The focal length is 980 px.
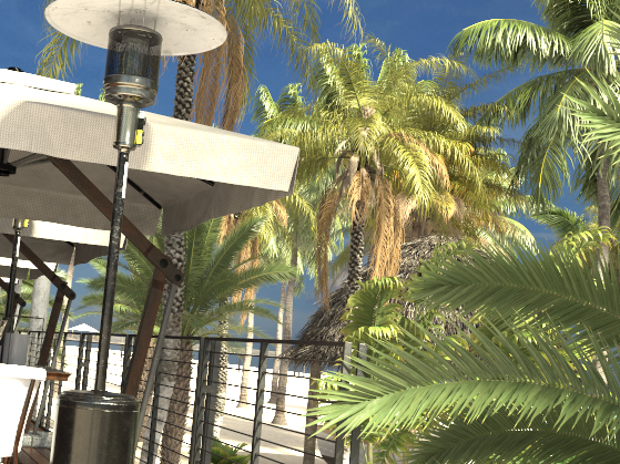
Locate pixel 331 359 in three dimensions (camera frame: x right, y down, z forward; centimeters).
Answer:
(47, 287, 2215)

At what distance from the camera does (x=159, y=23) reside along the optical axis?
3.84 m

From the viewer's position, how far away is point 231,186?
211 inches

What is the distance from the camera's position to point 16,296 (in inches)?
454

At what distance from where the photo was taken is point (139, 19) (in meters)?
3.83

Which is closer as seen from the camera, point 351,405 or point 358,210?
point 351,405

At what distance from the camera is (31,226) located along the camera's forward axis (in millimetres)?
7266

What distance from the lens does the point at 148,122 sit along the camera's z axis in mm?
4236

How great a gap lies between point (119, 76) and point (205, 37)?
0.43m

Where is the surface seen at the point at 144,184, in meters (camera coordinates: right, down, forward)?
(-1.06, -0.31, 6.23)

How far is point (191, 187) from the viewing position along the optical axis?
19.3 ft

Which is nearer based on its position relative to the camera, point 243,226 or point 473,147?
point 243,226

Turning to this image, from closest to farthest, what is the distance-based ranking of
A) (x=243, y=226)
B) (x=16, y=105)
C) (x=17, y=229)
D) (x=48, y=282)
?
(x=16, y=105)
(x=17, y=229)
(x=243, y=226)
(x=48, y=282)

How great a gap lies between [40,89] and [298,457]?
83.7ft

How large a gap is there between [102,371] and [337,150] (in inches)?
715

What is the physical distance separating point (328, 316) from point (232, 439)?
11739mm

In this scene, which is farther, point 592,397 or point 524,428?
point 524,428

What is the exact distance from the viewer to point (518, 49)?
2921 cm

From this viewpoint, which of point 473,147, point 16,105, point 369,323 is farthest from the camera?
point 473,147

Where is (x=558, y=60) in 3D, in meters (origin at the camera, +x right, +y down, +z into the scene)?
(7.17, -4.98, 29.39)

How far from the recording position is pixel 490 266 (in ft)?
16.0

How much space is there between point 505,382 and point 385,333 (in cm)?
874

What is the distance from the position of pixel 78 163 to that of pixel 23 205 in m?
0.56
